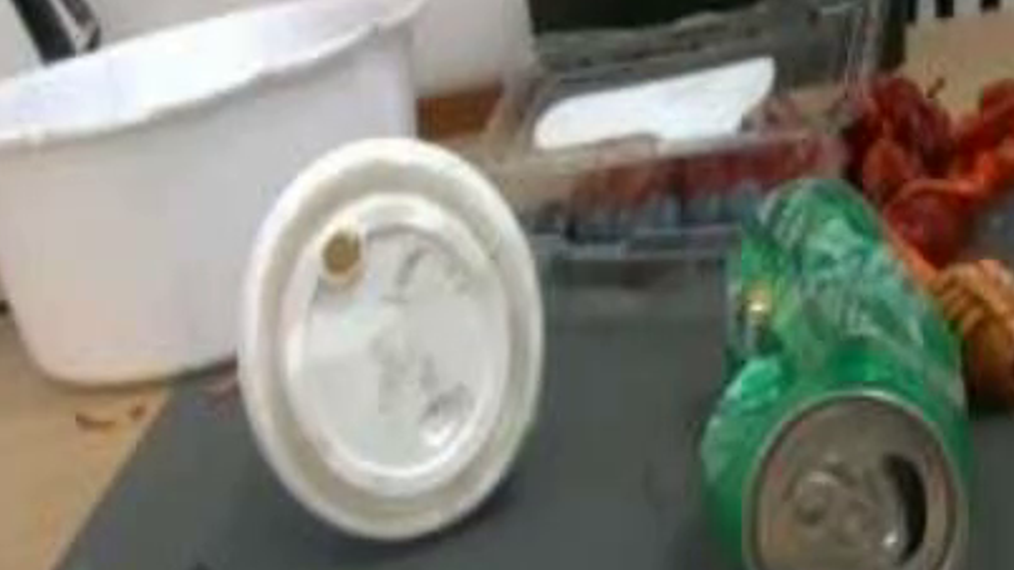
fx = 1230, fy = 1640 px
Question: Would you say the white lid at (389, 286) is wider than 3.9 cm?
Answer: yes

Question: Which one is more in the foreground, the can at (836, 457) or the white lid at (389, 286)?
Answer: the can

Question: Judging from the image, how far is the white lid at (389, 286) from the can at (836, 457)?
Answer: around 5.6 in

